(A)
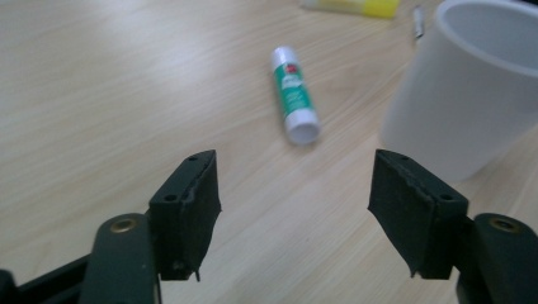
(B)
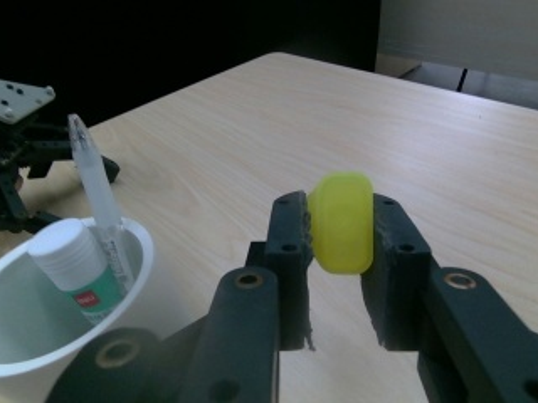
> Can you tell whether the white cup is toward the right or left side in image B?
left
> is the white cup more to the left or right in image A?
right
